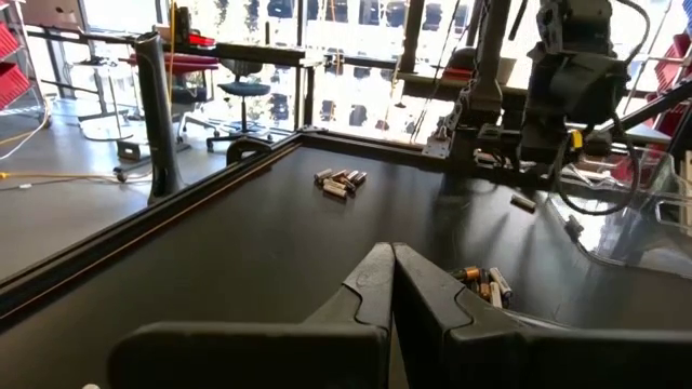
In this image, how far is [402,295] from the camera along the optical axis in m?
0.083

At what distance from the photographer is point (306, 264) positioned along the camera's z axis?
0.393 metres

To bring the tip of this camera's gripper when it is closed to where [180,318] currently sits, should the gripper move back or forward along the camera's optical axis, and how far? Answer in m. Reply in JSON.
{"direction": "forward", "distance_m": 0.195}

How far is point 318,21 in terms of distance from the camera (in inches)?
120.37

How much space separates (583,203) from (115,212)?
7.969 ft

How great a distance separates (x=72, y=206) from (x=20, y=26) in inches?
88.55

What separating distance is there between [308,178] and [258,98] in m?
3.141

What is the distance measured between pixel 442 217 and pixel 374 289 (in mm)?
476

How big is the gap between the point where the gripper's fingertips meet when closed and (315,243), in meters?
0.329

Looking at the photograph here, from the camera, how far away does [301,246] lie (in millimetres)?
424

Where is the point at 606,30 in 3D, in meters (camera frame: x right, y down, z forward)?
(0.331, -0.216, 0.446)

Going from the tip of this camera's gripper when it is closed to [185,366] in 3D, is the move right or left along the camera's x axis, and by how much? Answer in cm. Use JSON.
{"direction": "left", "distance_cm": 2.7}

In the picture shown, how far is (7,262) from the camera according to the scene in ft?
5.397

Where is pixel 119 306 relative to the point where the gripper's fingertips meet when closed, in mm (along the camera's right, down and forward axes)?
(-215, 78, 200)

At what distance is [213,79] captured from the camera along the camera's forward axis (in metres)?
3.534

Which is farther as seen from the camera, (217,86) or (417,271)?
(217,86)

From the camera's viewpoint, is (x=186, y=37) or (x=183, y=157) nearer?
(x=186, y=37)

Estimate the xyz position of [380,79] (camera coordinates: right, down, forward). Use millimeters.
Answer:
(276, -1056, 3107)

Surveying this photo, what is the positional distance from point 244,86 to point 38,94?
2122 mm

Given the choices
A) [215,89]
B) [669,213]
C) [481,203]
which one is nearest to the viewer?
[669,213]

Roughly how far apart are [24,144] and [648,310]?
13.837ft

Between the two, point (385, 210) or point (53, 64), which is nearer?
point (385, 210)

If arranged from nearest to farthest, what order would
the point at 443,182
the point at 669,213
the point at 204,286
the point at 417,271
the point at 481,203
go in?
the point at 417,271 < the point at 204,286 < the point at 669,213 < the point at 481,203 < the point at 443,182

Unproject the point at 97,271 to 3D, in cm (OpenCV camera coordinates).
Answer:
(-25.2, 7.4, 34.8)

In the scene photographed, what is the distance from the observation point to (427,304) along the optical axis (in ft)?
0.219

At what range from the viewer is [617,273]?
0.427 meters

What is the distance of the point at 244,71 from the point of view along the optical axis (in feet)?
11.172
